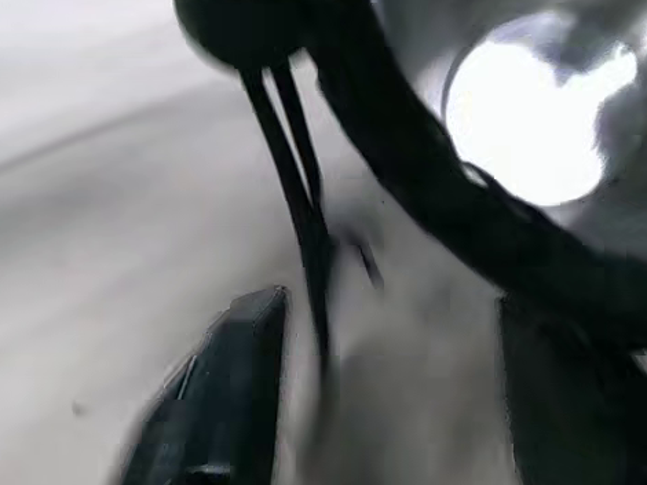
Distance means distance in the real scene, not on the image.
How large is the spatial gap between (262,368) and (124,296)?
79mm

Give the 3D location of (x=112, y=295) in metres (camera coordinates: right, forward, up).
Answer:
(-0.055, 0.142, -0.014)

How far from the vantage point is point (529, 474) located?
0.241 ft

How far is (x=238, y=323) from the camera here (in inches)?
3.13

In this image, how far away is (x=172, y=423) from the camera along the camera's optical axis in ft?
0.214

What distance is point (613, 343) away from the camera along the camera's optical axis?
2.71 inches

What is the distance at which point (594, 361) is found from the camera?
0.227ft

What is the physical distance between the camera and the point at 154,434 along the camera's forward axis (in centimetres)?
6.4

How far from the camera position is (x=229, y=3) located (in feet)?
0.222

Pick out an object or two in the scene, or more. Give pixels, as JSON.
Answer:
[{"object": "cord", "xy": [292, 178]}]

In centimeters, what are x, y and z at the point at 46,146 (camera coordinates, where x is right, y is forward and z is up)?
(-10.8, 21.2, 3.7)

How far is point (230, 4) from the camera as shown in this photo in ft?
0.222
